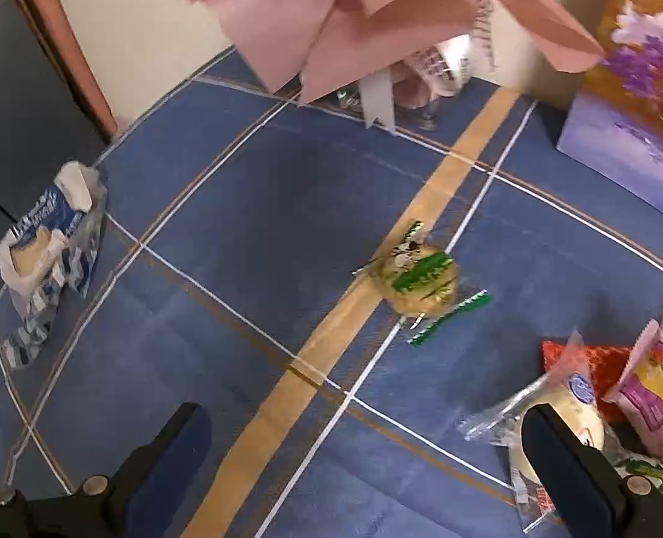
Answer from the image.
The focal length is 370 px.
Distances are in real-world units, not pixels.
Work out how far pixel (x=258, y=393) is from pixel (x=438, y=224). Approximately 18.3 cm
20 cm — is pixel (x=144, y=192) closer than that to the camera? Nope
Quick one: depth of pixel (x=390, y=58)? Approximately 19.7 cm
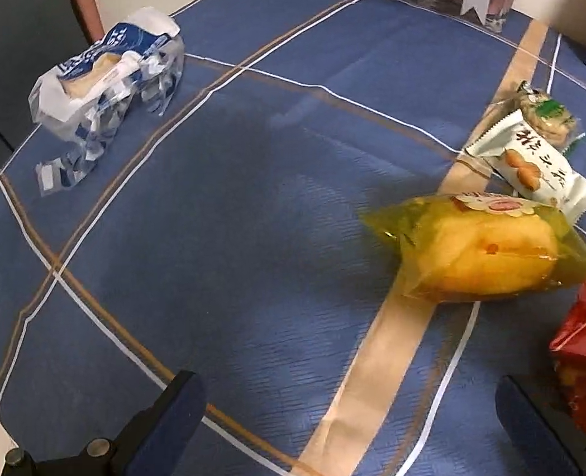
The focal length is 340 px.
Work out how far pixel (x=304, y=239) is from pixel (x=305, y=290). Approximately 2.9 cm
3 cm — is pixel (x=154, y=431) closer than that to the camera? Nope
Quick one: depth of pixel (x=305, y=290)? Approximately 17.2 cm
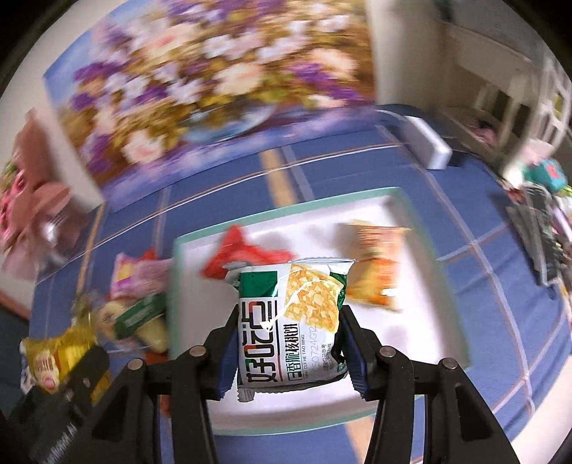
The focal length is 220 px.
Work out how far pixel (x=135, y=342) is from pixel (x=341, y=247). Approximately 28.9 cm
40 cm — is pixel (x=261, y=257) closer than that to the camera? Yep
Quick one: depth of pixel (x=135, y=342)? Approximately 21.3 cm
